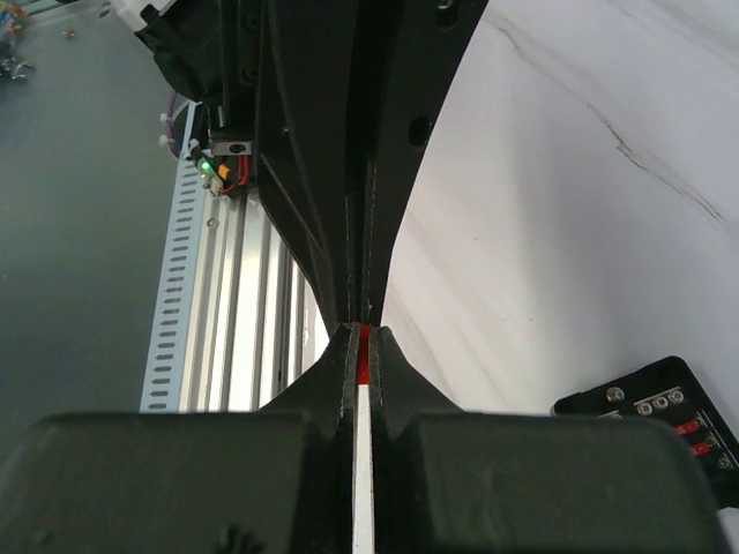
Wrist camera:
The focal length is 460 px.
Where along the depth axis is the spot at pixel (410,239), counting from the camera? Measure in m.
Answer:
0.394 m
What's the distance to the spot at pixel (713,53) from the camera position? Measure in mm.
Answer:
382 mm
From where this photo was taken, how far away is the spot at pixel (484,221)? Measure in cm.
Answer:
38.1 cm
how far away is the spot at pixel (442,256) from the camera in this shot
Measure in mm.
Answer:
379 mm
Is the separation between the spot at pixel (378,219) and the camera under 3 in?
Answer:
nope
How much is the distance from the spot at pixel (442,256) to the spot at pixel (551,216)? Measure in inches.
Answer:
3.7 in
